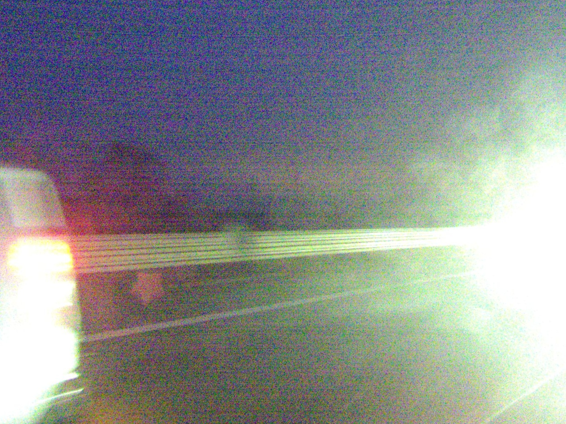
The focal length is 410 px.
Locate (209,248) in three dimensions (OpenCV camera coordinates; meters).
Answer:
(-1.78, 0.86, 9.82)

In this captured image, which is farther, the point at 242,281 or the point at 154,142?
the point at 242,281

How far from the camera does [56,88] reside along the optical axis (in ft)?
7.60

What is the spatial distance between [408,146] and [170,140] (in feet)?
5.37

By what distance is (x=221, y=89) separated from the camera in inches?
78.9

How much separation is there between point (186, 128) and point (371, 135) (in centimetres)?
108

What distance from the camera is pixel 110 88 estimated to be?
2268 mm

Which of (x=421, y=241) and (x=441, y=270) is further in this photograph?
(x=421, y=241)

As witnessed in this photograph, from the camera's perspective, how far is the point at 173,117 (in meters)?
2.78

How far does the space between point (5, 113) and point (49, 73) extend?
313mm

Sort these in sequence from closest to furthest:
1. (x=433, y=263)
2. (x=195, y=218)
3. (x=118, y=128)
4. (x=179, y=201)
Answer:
(x=118, y=128)
(x=433, y=263)
(x=195, y=218)
(x=179, y=201)

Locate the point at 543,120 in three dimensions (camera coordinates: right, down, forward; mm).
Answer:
(1550, -525, 2461)

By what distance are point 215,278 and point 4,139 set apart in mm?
7479

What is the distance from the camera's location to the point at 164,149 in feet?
9.11

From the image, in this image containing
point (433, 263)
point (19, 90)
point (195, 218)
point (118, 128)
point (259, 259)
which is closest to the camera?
point (19, 90)

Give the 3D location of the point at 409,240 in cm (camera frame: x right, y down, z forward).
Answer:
(472, 103, 1527)

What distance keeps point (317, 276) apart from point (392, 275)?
6.45 ft

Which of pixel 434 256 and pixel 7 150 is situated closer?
pixel 7 150

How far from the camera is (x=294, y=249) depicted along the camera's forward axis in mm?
11628

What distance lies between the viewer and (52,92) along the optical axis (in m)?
2.19

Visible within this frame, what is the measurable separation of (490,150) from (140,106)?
214 centimetres

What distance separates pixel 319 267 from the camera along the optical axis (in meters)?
12.0

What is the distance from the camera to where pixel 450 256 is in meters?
16.0
